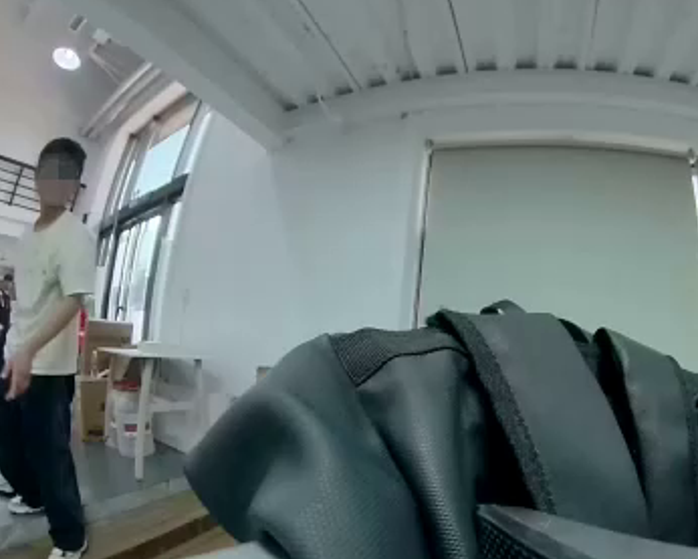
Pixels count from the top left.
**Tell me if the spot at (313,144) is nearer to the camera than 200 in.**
yes

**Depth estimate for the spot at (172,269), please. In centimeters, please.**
295.3 cm

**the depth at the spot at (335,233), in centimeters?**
200.5 cm

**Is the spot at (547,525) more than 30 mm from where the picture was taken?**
yes

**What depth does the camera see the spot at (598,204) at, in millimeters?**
1393 mm

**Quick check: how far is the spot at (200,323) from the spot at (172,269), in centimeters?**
76.5 cm

